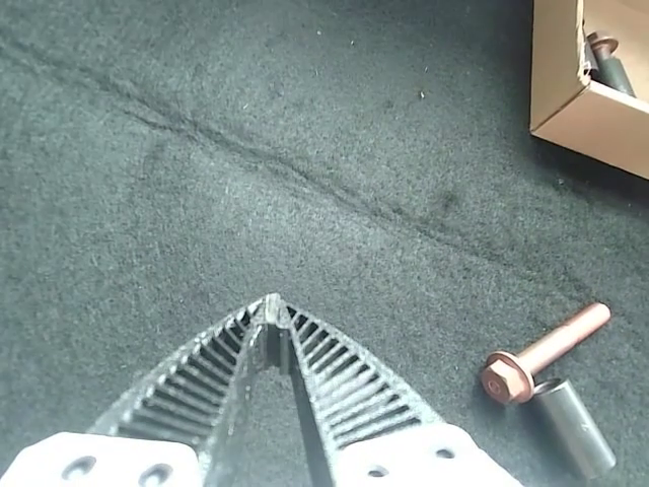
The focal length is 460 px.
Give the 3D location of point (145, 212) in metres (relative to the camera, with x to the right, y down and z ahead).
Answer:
(-0.062, -0.009, 0.167)

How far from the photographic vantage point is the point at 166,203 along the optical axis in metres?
0.170

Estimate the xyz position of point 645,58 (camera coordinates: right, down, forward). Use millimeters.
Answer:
(205, -112, 284)

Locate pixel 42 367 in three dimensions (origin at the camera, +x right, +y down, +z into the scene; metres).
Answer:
(-0.085, 0.040, 0.144)

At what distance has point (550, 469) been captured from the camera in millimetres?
170

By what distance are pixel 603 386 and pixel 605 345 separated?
0.69 inches

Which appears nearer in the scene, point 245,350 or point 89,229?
point 245,350

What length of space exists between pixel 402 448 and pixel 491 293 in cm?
12.6

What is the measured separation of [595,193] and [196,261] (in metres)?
0.195

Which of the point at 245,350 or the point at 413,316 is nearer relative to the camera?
the point at 245,350

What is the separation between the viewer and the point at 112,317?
0.500 feet

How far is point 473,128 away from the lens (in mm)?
221

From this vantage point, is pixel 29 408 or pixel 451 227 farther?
pixel 451 227

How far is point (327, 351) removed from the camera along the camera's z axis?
10.5 cm

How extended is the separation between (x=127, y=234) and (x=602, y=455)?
0.189 metres

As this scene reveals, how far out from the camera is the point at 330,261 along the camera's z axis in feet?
0.582

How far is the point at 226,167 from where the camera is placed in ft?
0.594

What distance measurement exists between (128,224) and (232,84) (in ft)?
0.246

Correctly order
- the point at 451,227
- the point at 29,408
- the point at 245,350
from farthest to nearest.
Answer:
the point at 451,227 > the point at 29,408 > the point at 245,350

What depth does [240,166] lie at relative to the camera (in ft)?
0.599

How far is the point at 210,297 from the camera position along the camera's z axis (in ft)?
0.532

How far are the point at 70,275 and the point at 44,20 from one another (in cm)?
10.9

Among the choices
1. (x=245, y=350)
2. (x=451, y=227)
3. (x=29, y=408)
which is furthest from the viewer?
(x=451, y=227)
